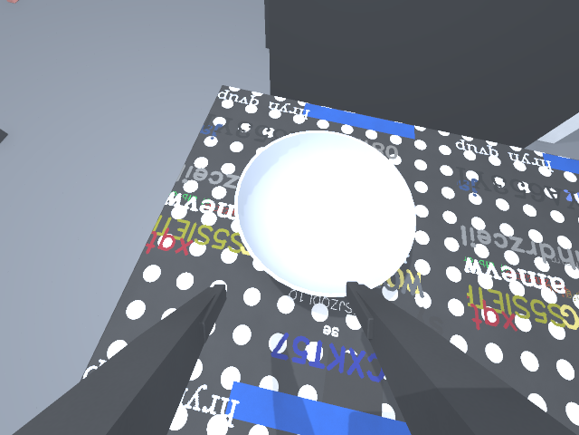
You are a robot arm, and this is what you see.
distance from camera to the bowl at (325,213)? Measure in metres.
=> 0.269
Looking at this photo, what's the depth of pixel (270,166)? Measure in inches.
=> 10.1
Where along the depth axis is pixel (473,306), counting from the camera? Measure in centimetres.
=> 24.2
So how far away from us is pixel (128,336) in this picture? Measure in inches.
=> 8.3
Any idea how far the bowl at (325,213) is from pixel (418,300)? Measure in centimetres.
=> 13.5
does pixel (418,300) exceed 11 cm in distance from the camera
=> yes
